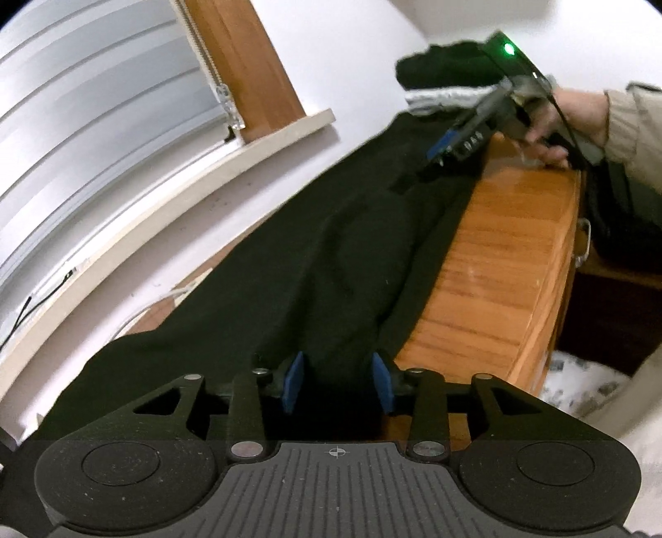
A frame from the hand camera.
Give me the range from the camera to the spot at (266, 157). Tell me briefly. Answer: Roughly 43.6 cm from the viewpoint.
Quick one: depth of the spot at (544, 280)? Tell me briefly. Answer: Roughly 17.5 cm.
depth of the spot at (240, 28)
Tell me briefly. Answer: I'd say 36.3 cm.
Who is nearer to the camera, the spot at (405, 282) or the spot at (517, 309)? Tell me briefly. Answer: Going with the spot at (517, 309).
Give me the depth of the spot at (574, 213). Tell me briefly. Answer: 21.3 cm from the camera.
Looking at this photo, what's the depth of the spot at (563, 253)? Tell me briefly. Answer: Maybe 18.6 cm.
